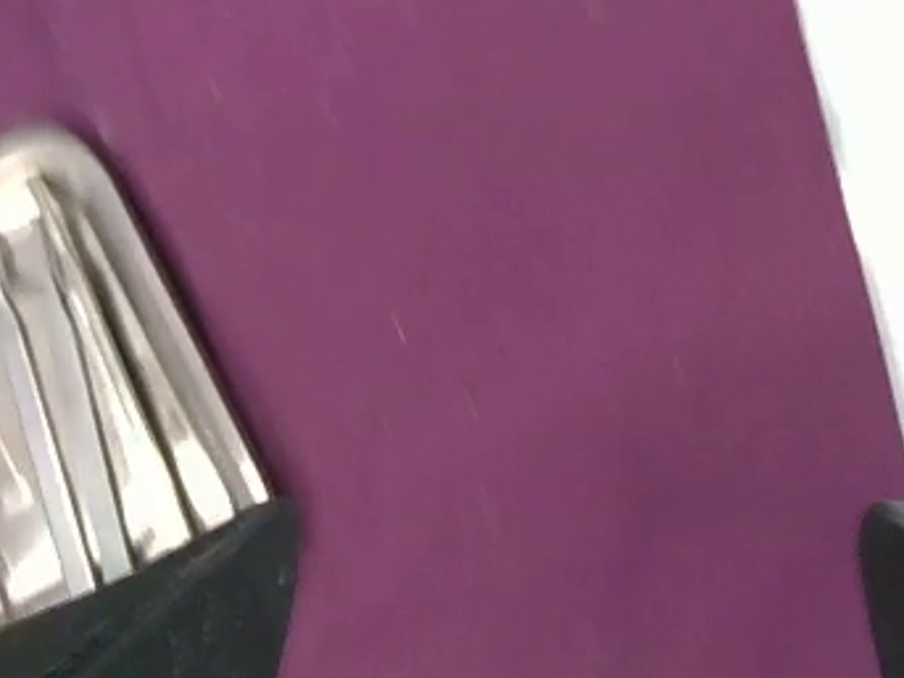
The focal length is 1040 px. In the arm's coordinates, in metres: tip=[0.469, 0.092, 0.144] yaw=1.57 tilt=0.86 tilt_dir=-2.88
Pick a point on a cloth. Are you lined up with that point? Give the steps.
Cloth: pixel (423, 43)
Spot straight below the gripper: (724, 450)
Error right in the picture ≈ -0.081 m
Error up in the picture ≈ 0.108 m
Picture right, in the arm's axes = (cos(yaw), sin(yaw)) = (cos(1.57), sin(1.57)) = (0.001, 1.000)
Picture up, in the arm's axes = (-sin(yaw), cos(yaw)) = (-1.000, 0.001)
Move = error right × picture right + error up × picture up = -0.081 × (0.001, 1.000) + 0.108 × (-1.000, 0.001) = (-0.108, -0.081) m
Goal = tip + move = (0.469, 0.092) + (-0.108, -0.081) = (0.361, 0.011) m
Distance to move = √((-0.108)² + (-0.081)²) = 0.135 m
Lined up (within 0.02 m)? 0.135 ≥ 0.02, so no
